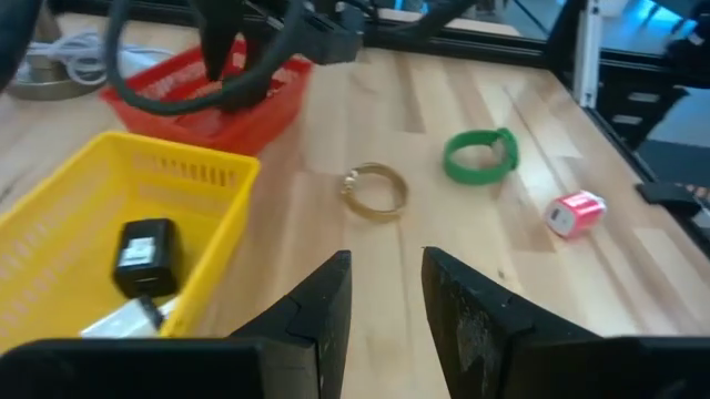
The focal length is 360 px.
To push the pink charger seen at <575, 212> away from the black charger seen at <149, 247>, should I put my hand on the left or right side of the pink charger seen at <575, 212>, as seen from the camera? left
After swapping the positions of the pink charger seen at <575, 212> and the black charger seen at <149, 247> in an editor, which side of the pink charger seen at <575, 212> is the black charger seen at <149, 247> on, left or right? right
